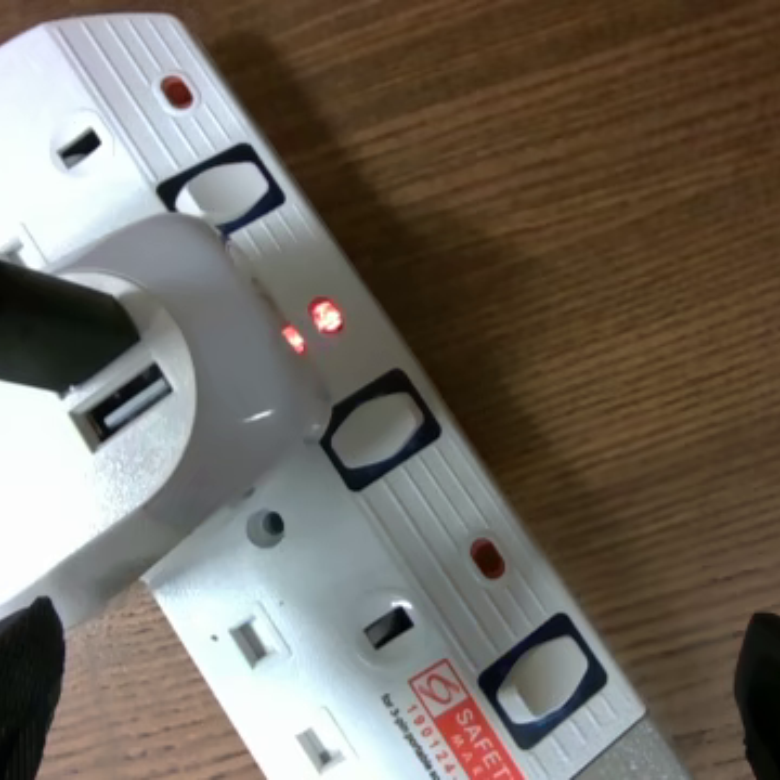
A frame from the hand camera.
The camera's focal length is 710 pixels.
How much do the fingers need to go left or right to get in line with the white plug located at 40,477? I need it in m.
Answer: Just about 0.052 m left.
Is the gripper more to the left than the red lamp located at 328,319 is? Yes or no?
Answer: no
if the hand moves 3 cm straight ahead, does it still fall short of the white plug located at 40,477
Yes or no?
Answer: no
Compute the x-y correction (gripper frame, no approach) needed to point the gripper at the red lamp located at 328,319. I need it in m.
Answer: Move 0.014 m left and 0.027 m up.
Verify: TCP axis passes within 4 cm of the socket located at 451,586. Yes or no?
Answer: yes
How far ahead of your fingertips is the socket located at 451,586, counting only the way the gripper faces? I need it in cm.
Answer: That'd be 2.8 cm.
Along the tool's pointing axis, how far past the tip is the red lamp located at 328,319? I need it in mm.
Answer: Approx. 55 mm.
